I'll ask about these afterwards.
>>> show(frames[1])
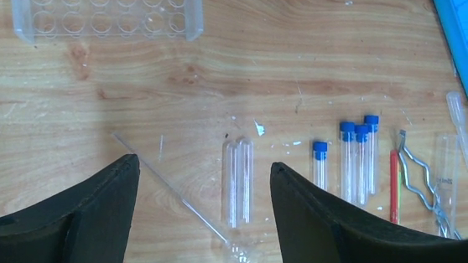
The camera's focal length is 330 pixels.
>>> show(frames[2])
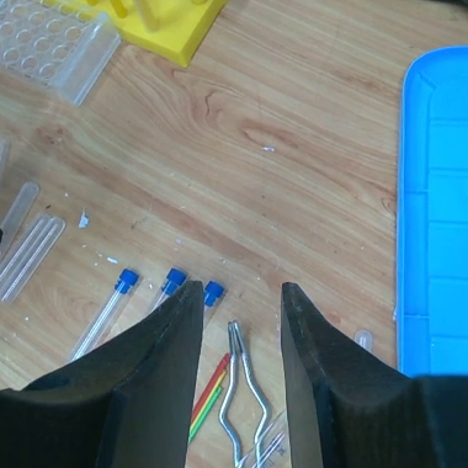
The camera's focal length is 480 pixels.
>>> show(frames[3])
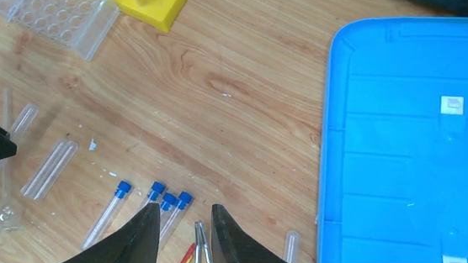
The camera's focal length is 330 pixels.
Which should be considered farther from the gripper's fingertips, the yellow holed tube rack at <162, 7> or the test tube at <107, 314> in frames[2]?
yellow holed tube rack
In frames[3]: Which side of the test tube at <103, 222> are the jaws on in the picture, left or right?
right
